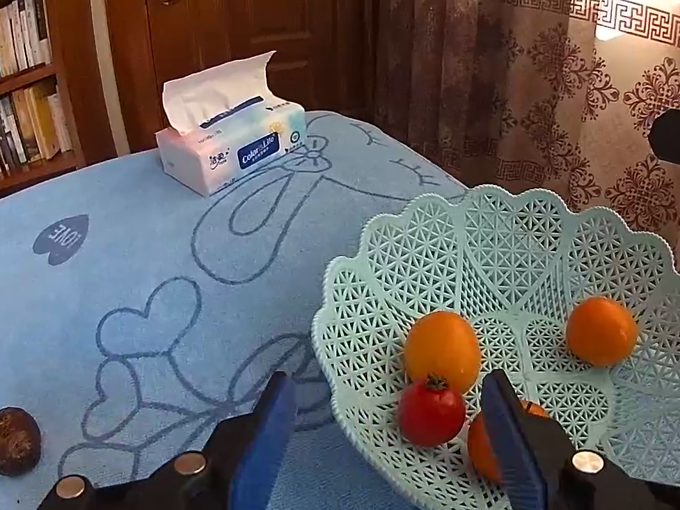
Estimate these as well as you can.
Operator: Is the strip of image to the left of the tissue pack at (233, 146) wider than the strip to its right?
Robot: No
Operator: If the red tomato at (428, 412) and the tissue pack at (233, 146) were packed in a box in reverse order from how the photo shows them, which side would the tissue pack at (233, 146) be on, left or right?
Robot: Right
Operator: If I'm setting the red tomato at (428, 412) down, will it need less room than the tissue pack at (233, 146)?
Robot: Yes
Operator: Which of the tissue pack at (233, 146) or the red tomato at (428, 412) could be photographed in full against the smaller backdrop?
Robot: The red tomato
